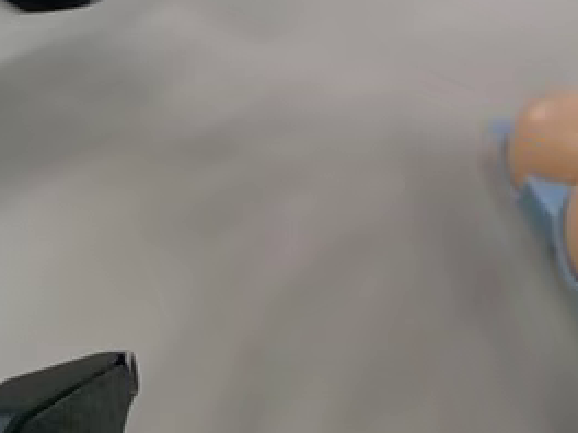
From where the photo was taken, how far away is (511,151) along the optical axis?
27.3 centimetres

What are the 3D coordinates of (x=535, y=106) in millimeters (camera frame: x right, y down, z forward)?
(78, -35, 272)

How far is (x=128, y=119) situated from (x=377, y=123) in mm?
96

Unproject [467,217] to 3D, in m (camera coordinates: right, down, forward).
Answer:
(0.059, 0.000, 0.283)

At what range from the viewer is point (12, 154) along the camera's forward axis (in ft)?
1.08

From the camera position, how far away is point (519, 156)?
26.8 centimetres

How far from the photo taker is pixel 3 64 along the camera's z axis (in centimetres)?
39.3

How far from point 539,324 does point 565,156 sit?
53 mm

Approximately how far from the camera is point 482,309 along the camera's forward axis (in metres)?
0.24

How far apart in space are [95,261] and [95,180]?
48 mm

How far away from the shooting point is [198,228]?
284 millimetres

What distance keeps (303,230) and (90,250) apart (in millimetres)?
66

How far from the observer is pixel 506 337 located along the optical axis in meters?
0.23

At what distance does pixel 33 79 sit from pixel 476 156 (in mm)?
188

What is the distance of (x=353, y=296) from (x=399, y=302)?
0.53 inches

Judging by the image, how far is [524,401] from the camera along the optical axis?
0.21 meters

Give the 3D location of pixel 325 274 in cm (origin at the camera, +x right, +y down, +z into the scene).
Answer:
(1.1, 1.7, 26.1)

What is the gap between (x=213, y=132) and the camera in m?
0.34
